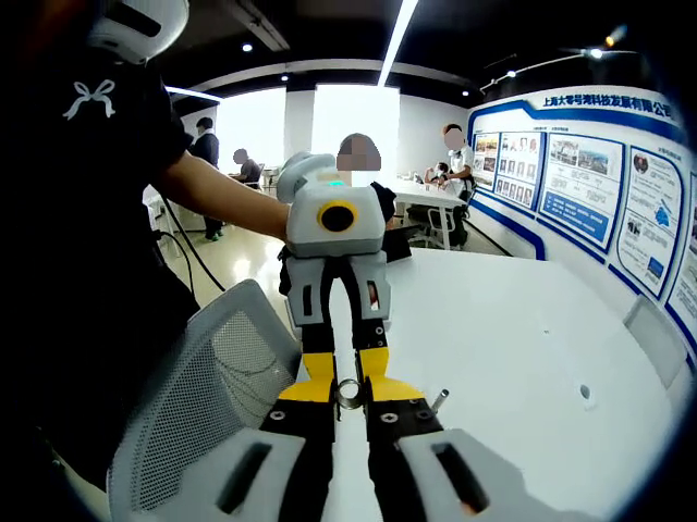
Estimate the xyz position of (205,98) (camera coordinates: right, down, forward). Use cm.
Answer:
(-329.8, -383.1, 325.3)

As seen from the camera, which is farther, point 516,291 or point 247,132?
point 247,132

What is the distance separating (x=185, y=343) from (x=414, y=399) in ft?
0.868

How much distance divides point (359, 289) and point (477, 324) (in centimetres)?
42.1

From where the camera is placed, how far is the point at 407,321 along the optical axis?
0.479 metres

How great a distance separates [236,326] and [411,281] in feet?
1.559

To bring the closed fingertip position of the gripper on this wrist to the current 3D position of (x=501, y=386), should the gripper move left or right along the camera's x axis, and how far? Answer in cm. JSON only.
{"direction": "right", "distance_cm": 26.4}

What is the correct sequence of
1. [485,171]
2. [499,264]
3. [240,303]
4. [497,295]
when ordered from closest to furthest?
[240,303]
[497,295]
[499,264]
[485,171]

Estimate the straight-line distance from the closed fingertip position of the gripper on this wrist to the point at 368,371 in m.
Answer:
0.019

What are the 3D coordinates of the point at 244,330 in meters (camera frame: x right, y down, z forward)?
(-0.160, 0.090, 0.305)

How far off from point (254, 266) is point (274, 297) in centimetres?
63.5

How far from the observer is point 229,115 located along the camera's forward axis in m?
3.721

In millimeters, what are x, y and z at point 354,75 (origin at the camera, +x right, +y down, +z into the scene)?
(37, -3844, 3360)

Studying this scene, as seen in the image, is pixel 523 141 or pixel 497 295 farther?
pixel 523 141

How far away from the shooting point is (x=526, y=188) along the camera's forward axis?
7.494 feet

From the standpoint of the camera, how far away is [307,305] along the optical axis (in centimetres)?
16.9

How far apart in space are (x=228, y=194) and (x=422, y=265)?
1.983 ft

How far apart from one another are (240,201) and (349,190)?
199 millimetres

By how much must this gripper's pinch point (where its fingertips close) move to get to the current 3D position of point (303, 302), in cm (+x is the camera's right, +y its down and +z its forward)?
(-4.1, -3.6, 4.5)

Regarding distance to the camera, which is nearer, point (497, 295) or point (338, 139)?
point (497, 295)

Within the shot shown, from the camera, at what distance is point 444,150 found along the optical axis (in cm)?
396.7

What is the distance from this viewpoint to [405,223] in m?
3.133

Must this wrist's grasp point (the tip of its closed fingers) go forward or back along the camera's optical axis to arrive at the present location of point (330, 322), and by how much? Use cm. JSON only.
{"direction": "forward", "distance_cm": 4.2}

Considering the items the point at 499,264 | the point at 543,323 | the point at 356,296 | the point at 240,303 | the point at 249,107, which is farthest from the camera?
the point at 249,107

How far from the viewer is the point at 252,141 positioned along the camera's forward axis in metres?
4.024

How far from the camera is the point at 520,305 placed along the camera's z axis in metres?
0.535

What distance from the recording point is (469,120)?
11.732 feet
